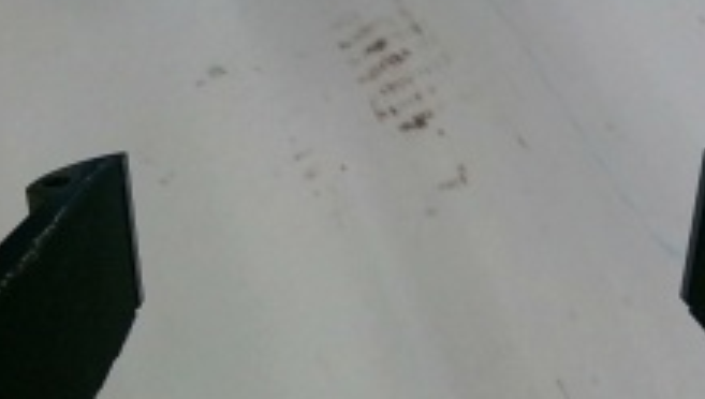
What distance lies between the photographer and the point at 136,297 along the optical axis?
0.104m

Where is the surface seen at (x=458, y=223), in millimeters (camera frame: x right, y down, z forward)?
(45, 10, 303)

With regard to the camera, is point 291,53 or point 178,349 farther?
point 291,53

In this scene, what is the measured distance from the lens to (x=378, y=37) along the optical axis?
0.340 meters

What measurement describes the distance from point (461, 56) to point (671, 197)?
11.1 cm

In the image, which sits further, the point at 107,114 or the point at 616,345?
the point at 107,114

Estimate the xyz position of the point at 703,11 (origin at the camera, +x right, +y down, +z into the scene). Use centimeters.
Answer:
(16.4, -8.8, 32.4)

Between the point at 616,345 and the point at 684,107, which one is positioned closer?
the point at 616,345

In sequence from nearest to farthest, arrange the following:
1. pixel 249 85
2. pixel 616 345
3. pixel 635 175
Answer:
1. pixel 616 345
2. pixel 635 175
3. pixel 249 85

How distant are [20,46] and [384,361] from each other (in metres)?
0.253

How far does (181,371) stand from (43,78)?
172 millimetres

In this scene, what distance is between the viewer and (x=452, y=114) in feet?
1.054

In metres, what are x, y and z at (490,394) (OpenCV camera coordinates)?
(0.054, 0.075, 0.279)

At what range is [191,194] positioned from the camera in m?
0.323

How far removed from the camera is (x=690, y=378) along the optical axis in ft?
0.895

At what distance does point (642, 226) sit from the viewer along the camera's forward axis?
0.965ft

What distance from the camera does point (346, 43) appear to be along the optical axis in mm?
341

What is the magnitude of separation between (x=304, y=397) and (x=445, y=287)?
73 millimetres

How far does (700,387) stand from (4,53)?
36.3cm

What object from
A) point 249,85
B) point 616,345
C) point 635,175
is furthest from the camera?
point 249,85

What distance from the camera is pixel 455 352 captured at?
28.6 cm

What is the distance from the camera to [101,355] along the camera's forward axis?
0.089 meters

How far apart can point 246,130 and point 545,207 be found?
14.1cm
